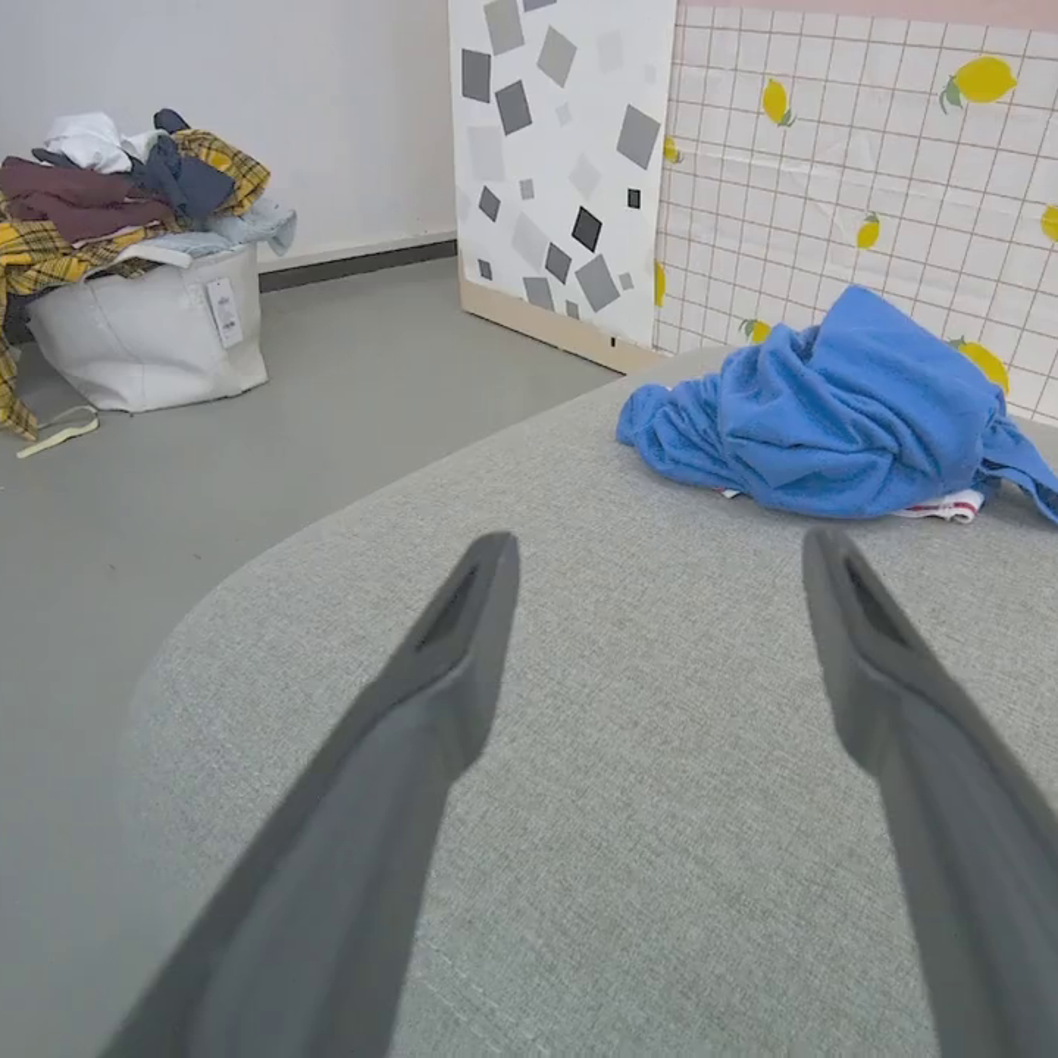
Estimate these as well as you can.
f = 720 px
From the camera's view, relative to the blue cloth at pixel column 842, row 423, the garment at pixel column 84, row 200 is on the left.
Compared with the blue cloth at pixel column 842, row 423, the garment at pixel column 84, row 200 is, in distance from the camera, farther.
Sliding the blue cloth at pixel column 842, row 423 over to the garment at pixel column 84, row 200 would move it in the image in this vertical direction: up.
